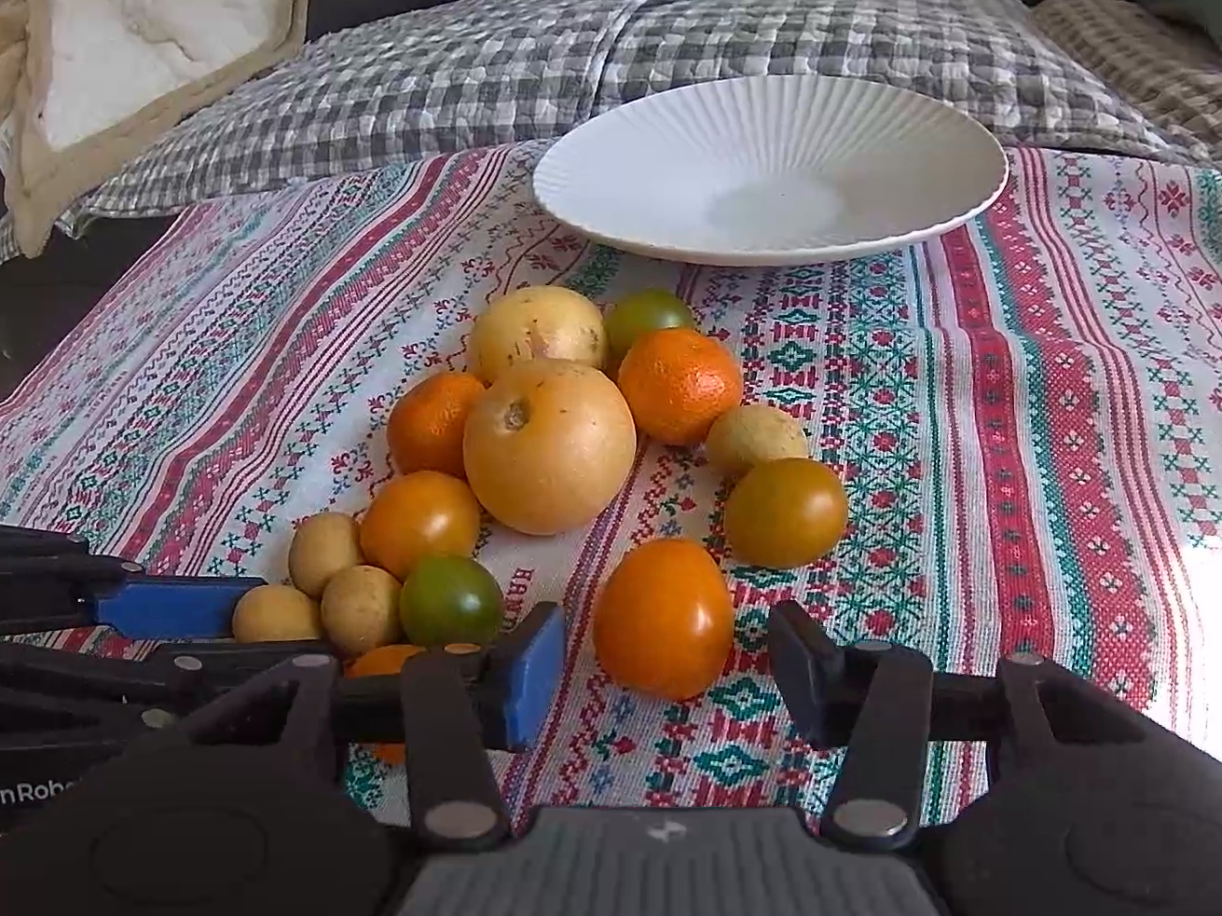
Would the orange tomato go between two walls 6 cm apart?
Answer: yes
camera to the orange tomato distance pls
Answer: Approximately 14.8 cm.
What distance is the grey checked quilt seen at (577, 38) from the camera at?
Answer: 41.2 cm from the camera.
